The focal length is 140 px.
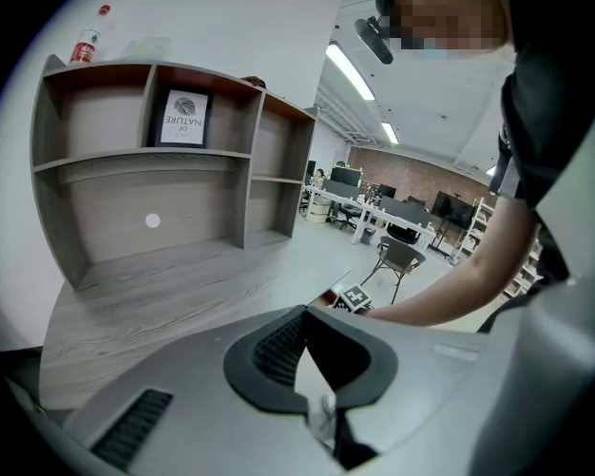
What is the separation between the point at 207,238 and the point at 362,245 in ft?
9.03

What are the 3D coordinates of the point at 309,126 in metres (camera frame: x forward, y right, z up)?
(0.516, 0.049, 0.473)

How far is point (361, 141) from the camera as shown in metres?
4.12

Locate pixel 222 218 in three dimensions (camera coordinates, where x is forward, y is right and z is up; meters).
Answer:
(0.559, -0.313, 0.079)

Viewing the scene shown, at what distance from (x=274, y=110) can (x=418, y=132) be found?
169.79 inches

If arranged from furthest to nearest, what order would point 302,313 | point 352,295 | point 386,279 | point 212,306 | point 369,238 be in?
point 369,238, point 386,279, point 352,295, point 212,306, point 302,313

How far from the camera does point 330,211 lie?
140.88 inches

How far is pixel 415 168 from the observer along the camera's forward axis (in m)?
3.49

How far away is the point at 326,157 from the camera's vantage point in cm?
428.9

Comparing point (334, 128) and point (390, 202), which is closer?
point (390, 202)

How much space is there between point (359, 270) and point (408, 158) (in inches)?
170.37

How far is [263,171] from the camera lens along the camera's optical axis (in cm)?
59.4

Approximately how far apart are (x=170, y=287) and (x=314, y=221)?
3216 mm

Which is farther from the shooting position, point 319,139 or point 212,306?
point 319,139

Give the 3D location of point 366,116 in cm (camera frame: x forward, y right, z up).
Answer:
(272.1, 172.3, 306.1)

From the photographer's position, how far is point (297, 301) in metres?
0.38

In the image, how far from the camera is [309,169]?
3168 millimetres

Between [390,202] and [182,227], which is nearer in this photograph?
[182,227]

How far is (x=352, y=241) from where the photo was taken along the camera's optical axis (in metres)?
2.73

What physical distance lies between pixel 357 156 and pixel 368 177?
872 millimetres

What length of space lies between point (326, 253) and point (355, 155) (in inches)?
211.68

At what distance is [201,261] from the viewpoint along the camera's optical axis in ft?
1.41

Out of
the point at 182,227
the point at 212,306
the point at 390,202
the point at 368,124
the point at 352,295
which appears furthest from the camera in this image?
the point at 368,124
